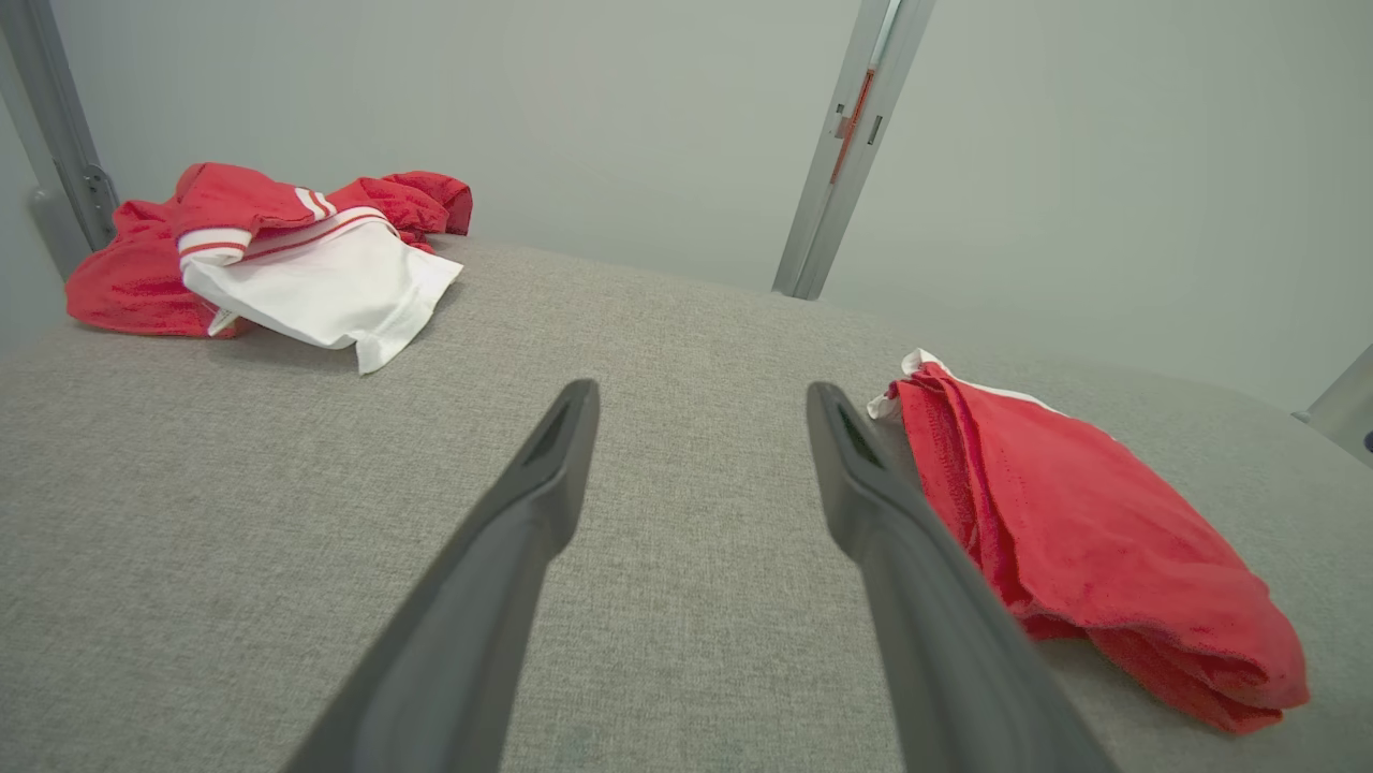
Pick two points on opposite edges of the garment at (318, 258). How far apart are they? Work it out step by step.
Actual size ≈ 21.0 cm
Edge pixels: (116, 225), (451, 281)
Apparent size = √((451 − 116)² + (281 − 225)²) = 340 px
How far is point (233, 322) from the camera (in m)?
0.27
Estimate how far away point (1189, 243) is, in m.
0.74
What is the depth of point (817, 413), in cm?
9.8
